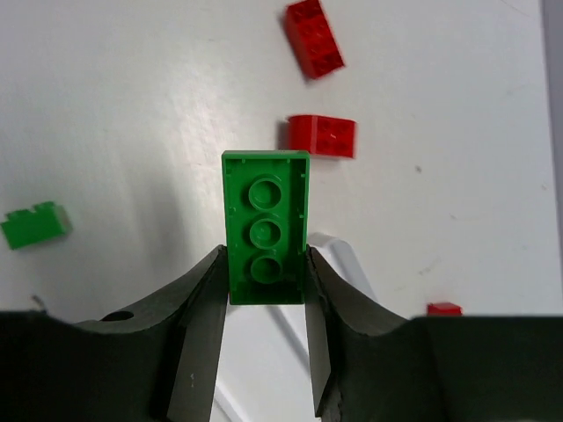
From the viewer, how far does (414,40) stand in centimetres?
34.8

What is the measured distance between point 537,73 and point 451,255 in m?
0.249

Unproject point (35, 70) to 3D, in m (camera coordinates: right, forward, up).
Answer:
(-0.172, 0.238, 0.102)

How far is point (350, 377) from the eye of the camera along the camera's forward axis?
2.15 inches

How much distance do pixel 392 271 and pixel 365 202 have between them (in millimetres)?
81

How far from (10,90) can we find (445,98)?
389 mm

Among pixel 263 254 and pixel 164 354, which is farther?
pixel 263 254

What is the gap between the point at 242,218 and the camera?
0.132 m

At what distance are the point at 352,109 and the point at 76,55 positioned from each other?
0.232m

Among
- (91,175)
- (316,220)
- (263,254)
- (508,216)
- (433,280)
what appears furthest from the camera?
(508,216)

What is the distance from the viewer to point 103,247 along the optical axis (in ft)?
0.860

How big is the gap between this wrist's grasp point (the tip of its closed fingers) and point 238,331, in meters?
0.178

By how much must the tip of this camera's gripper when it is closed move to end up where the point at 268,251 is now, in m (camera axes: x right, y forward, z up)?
(0.001, -0.013, 0.003)

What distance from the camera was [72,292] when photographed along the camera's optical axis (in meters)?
0.257

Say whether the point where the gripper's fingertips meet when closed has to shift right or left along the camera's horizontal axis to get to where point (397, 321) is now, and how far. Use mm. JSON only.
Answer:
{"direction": "right", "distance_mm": 31}

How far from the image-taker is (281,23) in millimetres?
298

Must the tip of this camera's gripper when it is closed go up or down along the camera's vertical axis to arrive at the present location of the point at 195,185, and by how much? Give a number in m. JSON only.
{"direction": "up", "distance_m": 0.041}

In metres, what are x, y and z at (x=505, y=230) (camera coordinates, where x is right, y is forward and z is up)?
(0.274, 0.419, -0.018)

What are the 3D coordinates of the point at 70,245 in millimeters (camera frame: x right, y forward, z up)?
(-157, 254, -22)

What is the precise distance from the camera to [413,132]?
0.357m

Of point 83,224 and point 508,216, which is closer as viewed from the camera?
point 83,224

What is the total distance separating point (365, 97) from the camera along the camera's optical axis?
0.333 metres

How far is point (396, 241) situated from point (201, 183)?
0.682 ft

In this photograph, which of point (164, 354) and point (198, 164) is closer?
point (164, 354)

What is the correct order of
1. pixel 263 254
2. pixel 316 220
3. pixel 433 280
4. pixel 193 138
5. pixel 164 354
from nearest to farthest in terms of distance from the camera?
pixel 164 354 < pixel 263 254 < pixel 193 138 < pixel 316 220 < pixel 433 280

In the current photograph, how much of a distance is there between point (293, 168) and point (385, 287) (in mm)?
270

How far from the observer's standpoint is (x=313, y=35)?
0.950 feet
